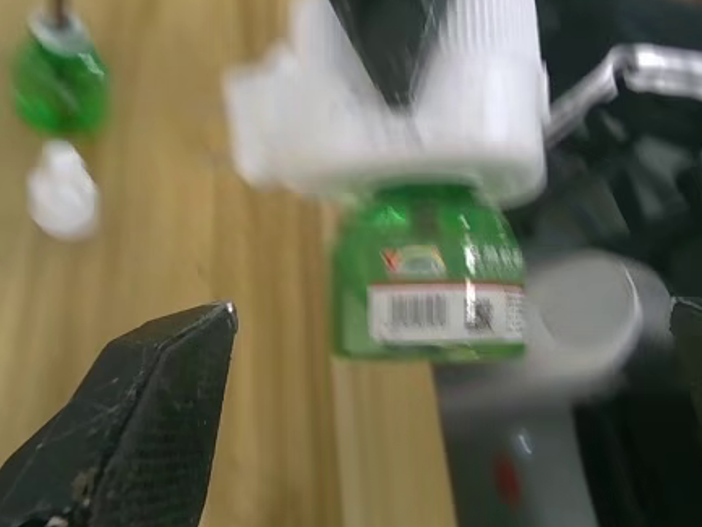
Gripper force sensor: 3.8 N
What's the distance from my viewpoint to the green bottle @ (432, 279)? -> 5.0 inches
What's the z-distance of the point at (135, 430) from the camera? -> 2.6 inches
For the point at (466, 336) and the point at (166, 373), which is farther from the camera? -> The point at (466, 336)
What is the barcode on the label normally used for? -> Scanning to identify the product
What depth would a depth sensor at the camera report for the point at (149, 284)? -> 11.8 inches
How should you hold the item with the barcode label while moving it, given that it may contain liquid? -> Gently and upright
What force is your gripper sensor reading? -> 3.8 N
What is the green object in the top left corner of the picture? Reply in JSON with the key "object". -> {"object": "small green bottle"}
